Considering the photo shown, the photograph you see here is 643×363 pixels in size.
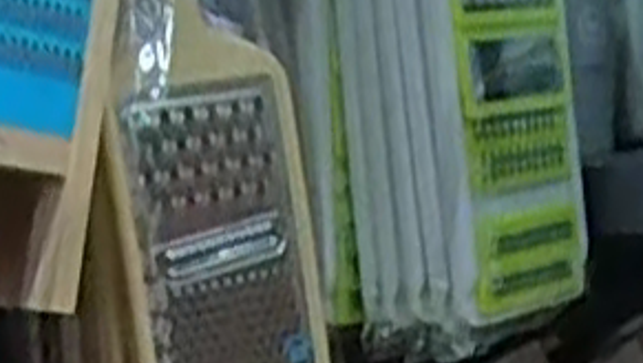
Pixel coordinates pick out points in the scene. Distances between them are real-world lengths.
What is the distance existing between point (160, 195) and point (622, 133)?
1.126ft

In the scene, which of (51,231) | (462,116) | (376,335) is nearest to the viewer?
(51,231)

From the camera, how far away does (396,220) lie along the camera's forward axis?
29.98 inches

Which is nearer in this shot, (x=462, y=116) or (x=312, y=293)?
(x=462, y=116)

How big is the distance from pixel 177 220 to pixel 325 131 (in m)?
0.11

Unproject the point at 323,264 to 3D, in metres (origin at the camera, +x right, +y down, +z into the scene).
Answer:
(0.002, 0.049, 0.792)

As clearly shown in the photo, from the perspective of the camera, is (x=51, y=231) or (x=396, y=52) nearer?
(x=51, y=231)

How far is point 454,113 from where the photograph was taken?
70.7 cm

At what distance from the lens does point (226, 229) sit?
0.76 m

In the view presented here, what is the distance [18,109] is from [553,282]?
329 mm

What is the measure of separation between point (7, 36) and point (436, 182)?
24.1cm

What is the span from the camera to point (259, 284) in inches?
30.04

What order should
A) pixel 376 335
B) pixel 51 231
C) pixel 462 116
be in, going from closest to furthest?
pixel 51 231, pixel 462 116, pixel 376 335

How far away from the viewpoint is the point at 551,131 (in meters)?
0.78

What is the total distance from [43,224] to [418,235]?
0.717 feet

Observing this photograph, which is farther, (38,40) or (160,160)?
(160,160)

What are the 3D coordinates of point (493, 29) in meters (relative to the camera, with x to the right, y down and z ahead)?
(0.112, -0.098, 0.851)

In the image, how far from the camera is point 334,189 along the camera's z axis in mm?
795

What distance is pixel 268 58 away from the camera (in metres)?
0.77

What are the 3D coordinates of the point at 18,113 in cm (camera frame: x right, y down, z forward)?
(-13.4, -3.0, 60.4)

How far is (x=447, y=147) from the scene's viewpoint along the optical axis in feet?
2.34

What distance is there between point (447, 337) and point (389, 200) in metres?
0.09

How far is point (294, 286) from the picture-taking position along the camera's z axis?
776 millimetres
